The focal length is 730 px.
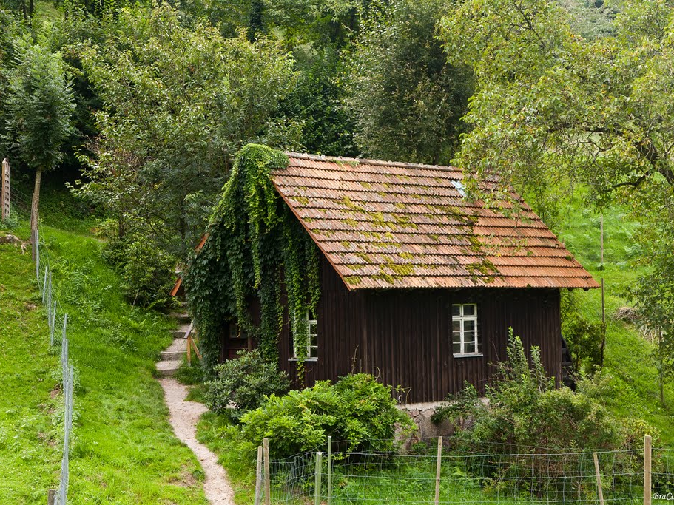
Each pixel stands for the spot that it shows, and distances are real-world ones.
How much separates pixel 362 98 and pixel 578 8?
17430mm

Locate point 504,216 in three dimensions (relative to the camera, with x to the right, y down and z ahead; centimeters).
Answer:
(472, -102, 2056)

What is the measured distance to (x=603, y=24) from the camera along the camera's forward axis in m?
48.6

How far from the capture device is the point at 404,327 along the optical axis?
56.0 ft

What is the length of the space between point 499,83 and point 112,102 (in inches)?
544

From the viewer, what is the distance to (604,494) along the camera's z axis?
1457 cm

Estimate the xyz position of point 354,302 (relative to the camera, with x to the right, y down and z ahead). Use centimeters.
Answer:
(41, 115, 1668)

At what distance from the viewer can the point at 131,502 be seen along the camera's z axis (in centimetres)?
1278

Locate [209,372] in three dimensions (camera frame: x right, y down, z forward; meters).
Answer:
(-3.53, 3.32, 20.09)

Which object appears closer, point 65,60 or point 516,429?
point 516,429

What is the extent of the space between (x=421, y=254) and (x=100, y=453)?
8.47 m

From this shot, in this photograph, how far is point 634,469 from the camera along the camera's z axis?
15276mm

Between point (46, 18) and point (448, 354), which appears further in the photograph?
point (46, 18)

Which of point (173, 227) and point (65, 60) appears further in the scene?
point (65, 60)

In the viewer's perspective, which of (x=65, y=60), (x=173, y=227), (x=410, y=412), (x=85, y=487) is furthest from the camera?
(x=65, y=60)

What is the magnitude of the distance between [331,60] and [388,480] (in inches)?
1153

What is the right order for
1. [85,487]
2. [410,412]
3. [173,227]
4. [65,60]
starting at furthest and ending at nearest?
[65,60], [173,227], [410,412], [85,487]

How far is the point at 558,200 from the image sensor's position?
68.7 feet

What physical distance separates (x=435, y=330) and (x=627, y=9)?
9258 millimetres

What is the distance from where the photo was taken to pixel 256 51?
26.0m

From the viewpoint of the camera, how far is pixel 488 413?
15728 millimetres

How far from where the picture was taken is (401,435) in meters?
15.9

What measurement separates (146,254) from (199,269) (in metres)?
9.19
